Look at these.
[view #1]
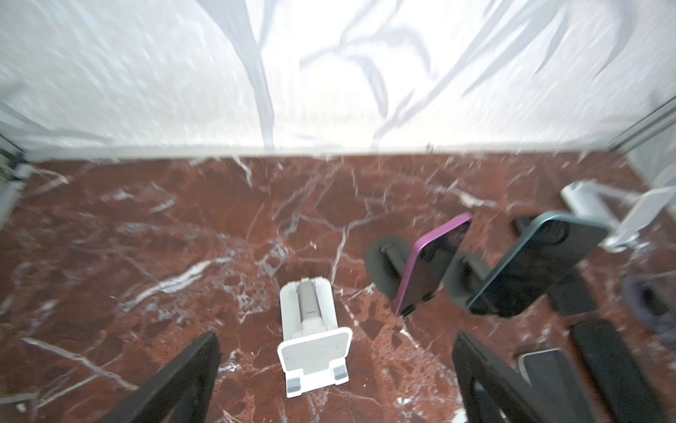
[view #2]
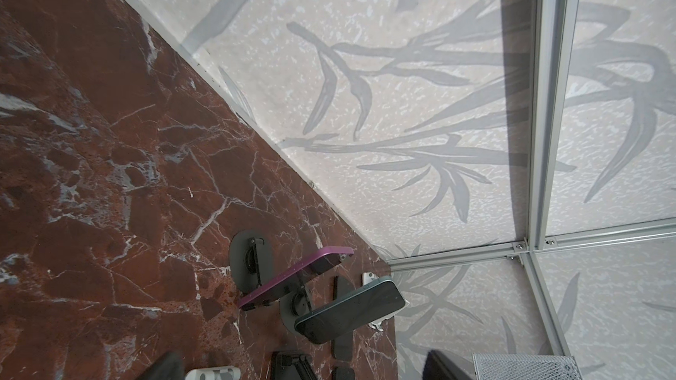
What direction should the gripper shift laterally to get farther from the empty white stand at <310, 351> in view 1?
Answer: right
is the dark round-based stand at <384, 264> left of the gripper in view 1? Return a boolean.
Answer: false
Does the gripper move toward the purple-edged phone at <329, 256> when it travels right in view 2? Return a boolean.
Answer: true
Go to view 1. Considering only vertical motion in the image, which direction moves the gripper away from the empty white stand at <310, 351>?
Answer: up
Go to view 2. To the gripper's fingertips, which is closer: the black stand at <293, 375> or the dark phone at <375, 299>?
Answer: the dark phone
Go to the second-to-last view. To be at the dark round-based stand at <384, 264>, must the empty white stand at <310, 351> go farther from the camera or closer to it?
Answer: farther
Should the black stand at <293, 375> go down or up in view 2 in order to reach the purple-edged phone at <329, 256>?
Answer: up
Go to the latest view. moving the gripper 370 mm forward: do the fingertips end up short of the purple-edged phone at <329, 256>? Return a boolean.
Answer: false
